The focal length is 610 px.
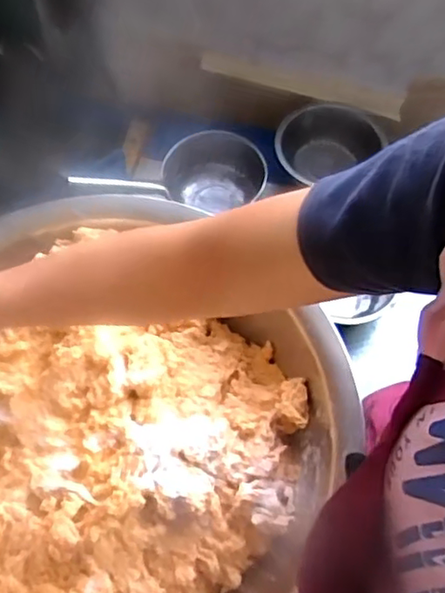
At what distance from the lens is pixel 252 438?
594 millimetres

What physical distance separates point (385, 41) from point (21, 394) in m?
0.75

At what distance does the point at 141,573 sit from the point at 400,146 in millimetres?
417

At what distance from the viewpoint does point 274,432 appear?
605 millimetres

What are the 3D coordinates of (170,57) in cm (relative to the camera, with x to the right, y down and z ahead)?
(-8.9, -39.6, 97.9)

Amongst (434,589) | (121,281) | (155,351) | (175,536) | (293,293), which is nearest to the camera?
(434,589)

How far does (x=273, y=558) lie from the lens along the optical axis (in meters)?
0.58

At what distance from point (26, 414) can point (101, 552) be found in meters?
0.14

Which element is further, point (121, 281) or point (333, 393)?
point (333, 393)

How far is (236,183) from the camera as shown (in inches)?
39.40

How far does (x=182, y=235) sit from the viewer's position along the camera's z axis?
40.1cm

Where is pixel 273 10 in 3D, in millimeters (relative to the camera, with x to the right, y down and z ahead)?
(78, -448, 922)

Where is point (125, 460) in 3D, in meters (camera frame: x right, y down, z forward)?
(-0.088, 0.146, 0.554)

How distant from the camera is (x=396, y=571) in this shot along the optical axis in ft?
1.07

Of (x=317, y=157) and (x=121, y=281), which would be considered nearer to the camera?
(x=121, y=281)

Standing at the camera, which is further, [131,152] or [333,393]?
[131,152]

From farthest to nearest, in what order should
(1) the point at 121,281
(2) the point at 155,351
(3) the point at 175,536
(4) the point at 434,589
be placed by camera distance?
(2) the point at 155,351
(3) the point at 175,536
(1) the point at 121,281
(4) the point at 434,589

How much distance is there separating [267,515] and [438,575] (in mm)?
306

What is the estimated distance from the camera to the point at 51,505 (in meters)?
0.53

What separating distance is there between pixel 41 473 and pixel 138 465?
0.09 metres

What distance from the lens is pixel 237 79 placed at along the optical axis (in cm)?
102.0

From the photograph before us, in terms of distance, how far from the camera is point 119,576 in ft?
1.72

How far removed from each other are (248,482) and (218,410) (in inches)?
2.85
